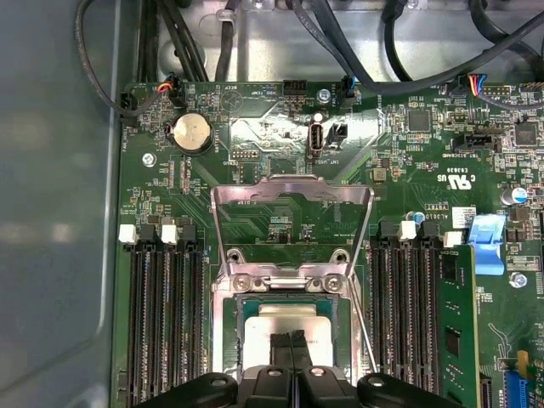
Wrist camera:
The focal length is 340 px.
I need the actual distance from the spot at pixel (118, 194) to the spot at pixel (508, 308), not the on-screen one.
[A] 115 mm
[B] 214 mm

B

Out of the spot at pixel (508, 308) and the spot at pixel (317, 45), which one is the farther away?
[A] the spot at pixel (508, 308)
[B] the spot at pixel (317, 45)

B

the depth at the spot at pixel (184, 246)?
[A] 551 mm
[B] 305 mm
[C] 94 mm
[D] 169 mm

D

What distance separates the spot at pixel (230, 31) from the camera?
[A] 136 mm
[B] 61 mm
[C] 203 mm
[D] 91 mm

C

How far from the spot at pixel (199, 370) is the spot at pixel (230, 31)?
[A] 192 mm
[B] 379 mm

A

For the log: distance between the spot at pixel (317, 45) and the spot at pixel (252, 215)?
[A] 178 mm
[B] 111 mm
[C] 286 mm

B

Looking at this photo, what's the depth of the spot at pixel (252, 215)?
[A] 179 mm
[B] 661 mm
[C] 1272 mm
[D] 344 mm

A

What distance is the spot at pixel (118, 194) from the camera at?
[A] 440 mm
[B] 180 mm
[C] 282 mm

B

